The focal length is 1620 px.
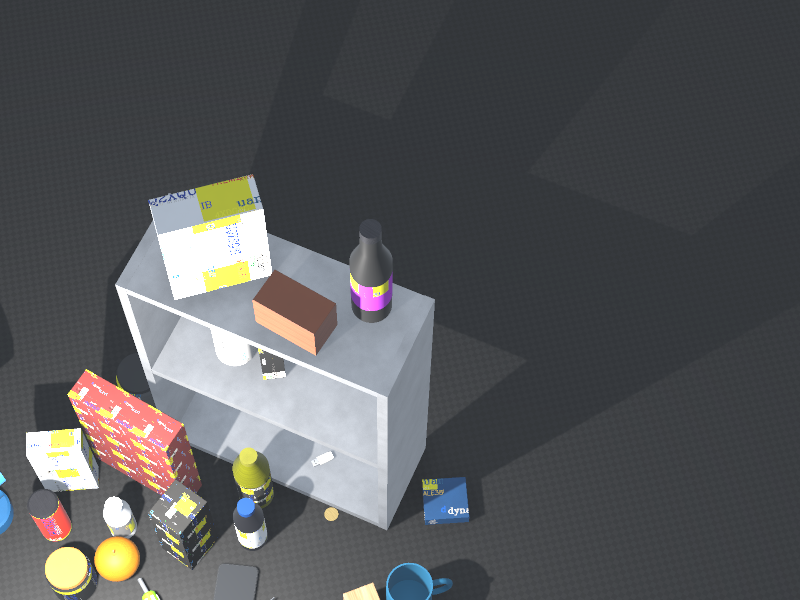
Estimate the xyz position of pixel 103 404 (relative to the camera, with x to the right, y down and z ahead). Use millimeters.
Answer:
(-483, 170, 2632)

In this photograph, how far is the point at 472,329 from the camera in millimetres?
3021

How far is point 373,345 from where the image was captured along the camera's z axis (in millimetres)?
2339

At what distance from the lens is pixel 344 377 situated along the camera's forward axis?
7.599 feet

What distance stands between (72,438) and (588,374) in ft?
3.091

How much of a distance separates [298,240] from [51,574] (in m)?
0.798

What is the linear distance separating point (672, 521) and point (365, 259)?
953 mm

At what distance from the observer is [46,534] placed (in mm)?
2797

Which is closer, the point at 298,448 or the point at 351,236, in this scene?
the point at 298,448

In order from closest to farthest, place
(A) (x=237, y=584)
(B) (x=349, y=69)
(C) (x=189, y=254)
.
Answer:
(C) (x=189, y=254)
(A) (x=237, y=584)
(B) (x=349, y=69)

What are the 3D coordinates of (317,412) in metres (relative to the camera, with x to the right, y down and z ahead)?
(-0.133, 0.182, 2.609)

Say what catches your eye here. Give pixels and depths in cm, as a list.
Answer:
- can [49, 515]: 271.7 cm

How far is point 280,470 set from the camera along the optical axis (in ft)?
9.440

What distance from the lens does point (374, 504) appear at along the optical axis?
2851 millimetres

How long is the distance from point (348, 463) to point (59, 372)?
56.6 cm

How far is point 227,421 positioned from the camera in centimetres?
291.8

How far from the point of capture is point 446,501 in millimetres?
2842
